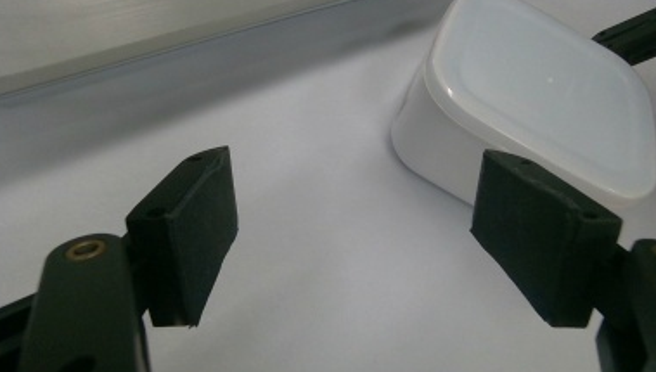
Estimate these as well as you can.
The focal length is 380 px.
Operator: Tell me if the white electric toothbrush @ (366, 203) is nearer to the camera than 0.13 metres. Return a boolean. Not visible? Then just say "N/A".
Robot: N/A
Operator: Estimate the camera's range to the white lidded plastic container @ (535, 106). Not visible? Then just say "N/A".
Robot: About 0.179 metres.
